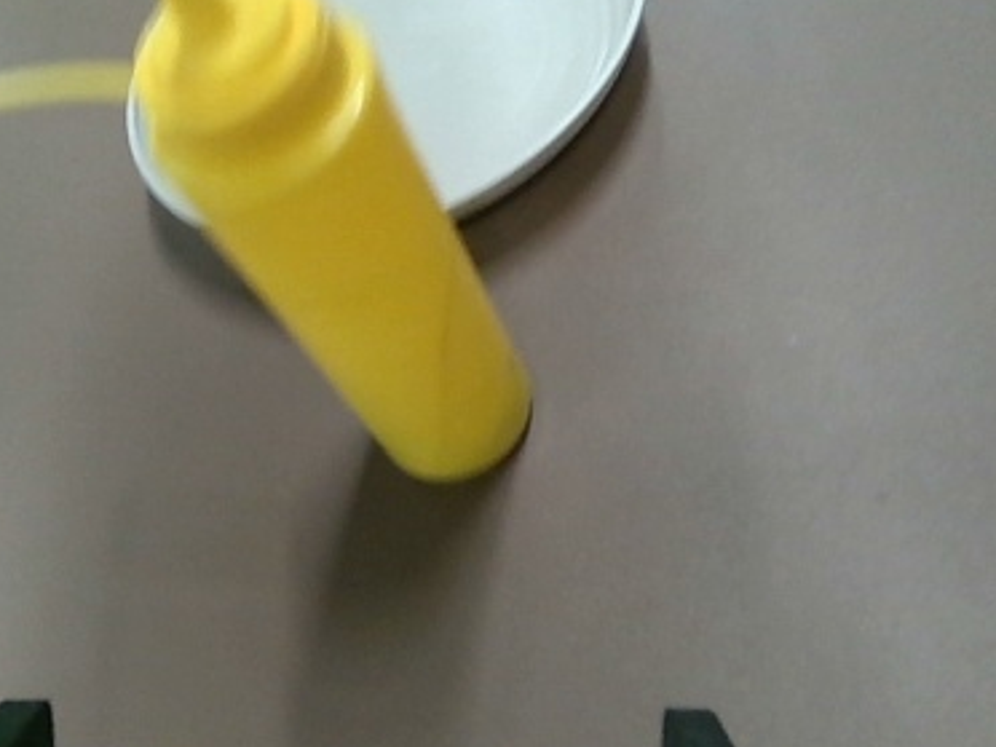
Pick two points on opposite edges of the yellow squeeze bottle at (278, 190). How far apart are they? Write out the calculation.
Physical size ≈ 3.9 cm
Endpoints: (211, 238), (391, 111)
Size in the image = √((391 - 211)² + (238 - 111)²) = 220 px
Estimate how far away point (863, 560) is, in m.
0.246
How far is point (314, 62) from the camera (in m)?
0.167
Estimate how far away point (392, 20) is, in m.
0.398
